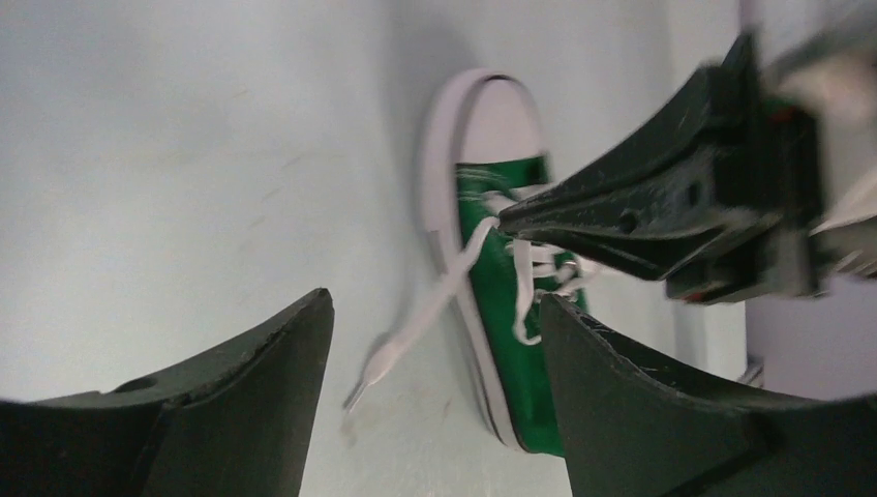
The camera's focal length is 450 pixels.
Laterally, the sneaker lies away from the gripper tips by three centimetres to the right.
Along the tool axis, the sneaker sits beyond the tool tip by twelve centimetres.
